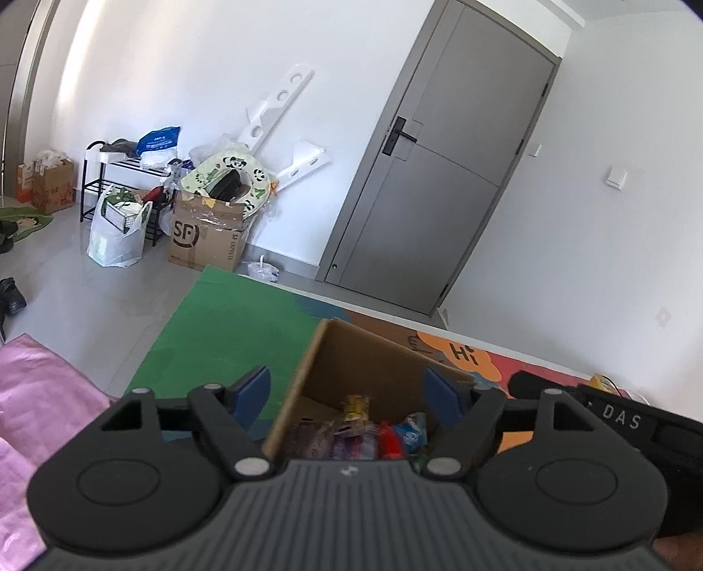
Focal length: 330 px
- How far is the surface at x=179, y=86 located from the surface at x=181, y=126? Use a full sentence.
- Measured in 3D, the distance from the surface at x=179, y=86 to the surface at x=181, y=126 is 25 cm.
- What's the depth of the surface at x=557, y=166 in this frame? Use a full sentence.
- Along the camera's viewing axis, the surface at x=557, y=166 is 135 cm out.
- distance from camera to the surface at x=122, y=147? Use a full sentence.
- The estimated depth of the surface at x=122, y=147 from the camera is 140 cm.
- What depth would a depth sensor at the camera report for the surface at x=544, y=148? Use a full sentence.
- In this image, the depth of the surface at x=544, y=148 is roughly 148 cm.
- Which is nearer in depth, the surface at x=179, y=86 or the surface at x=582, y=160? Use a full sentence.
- In this photo, of the surface at x=179, y=86 and the surface at x=582, y=160, the one closer to the camera is the surface at x=582, y=160.
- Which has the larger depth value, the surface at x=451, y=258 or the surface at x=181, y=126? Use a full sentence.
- Of the surface at x=451, y=258 and the surface at x=181, y=126, the one sitting further away is the surface at x=451, y=258.
